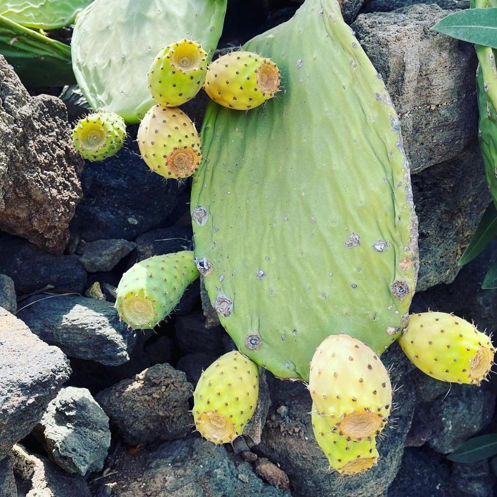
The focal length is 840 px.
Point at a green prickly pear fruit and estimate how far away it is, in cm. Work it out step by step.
Pixel: (350, 386)
Opposite edges: (331, 336), (369, 436)
Size in the image = sqrt((369 - 331)^2 + (436 - 336)^2) = 107 px
Actual size: about 6.7 cm
Distance from the camera = focal length * actual size / size in the image = 840 * 6.7 / 107 = 52.6 cm
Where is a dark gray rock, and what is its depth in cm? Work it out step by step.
Pixel: (424, 79)
Opposite edges: (396, 11), (454, 156)
Size in the image = sqrt((454 - 396)^2 + (156 - 11)^2) = 156 px
Actual size: about 12.5 cm
Distance from the camera = focal length * actual size / size in the image = 840 * 12.5 / 156 = 67.3 cm
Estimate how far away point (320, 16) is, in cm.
63.8
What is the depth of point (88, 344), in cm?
68.5
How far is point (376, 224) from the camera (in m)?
0.59
